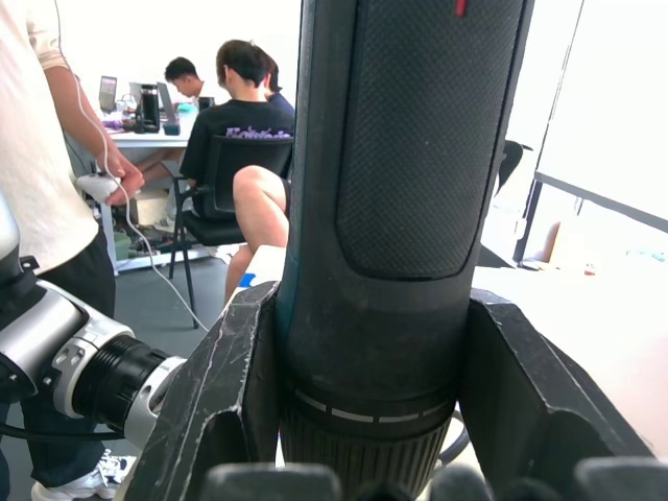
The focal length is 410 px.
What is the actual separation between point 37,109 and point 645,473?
0.878m

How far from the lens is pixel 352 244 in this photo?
6.5 centimetres

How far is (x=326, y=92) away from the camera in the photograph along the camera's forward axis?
6.1cm

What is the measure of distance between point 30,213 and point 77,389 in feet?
1.861

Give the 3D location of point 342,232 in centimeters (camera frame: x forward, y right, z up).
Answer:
(6.5, 0.2, 0.2)

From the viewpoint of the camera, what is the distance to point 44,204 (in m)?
0.697

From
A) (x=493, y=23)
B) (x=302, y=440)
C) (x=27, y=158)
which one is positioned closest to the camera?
(x=493, y=23)

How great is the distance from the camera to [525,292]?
0.624 m

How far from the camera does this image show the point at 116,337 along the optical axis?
0.277 metres

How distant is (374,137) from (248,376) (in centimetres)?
4.0

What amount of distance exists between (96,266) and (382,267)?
86.4cm

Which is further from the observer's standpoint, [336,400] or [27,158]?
[27,158]

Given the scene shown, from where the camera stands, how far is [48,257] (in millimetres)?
703

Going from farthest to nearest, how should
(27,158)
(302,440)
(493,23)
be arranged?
1. (27,158)
2. (302,440)
3. (493,23)

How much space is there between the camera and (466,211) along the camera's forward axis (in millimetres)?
65

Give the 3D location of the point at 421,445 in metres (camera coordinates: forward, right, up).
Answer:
(0.080, 0.017, -0.039)

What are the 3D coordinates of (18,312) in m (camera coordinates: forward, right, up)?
(0.244, -0.190, -0.040)

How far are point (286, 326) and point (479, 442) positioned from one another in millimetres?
42

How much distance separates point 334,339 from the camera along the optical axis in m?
0.071

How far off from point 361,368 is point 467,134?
42 millimetres

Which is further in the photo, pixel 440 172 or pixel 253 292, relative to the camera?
pixel 253 292

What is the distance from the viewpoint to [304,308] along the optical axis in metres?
0.072
